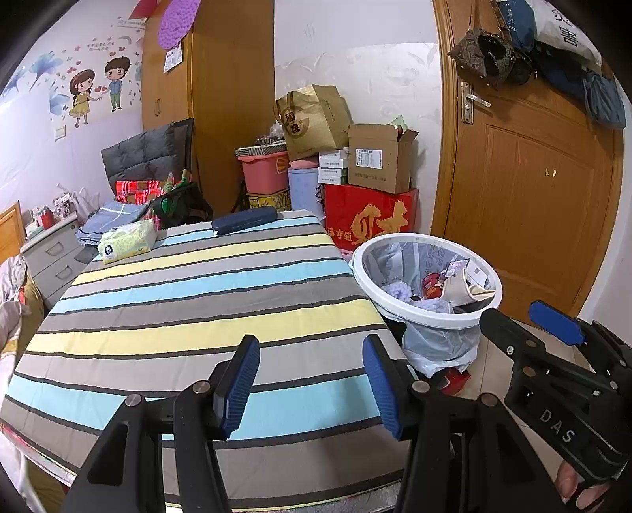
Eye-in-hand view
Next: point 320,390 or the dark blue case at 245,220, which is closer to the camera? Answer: point 320,390
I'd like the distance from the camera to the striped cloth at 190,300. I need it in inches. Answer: 11.5
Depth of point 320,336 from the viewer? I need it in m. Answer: 0.240
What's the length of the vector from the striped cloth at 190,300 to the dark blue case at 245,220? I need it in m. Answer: 0.246
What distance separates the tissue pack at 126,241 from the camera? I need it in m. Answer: 0.396
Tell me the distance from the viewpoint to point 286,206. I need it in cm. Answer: 121.5
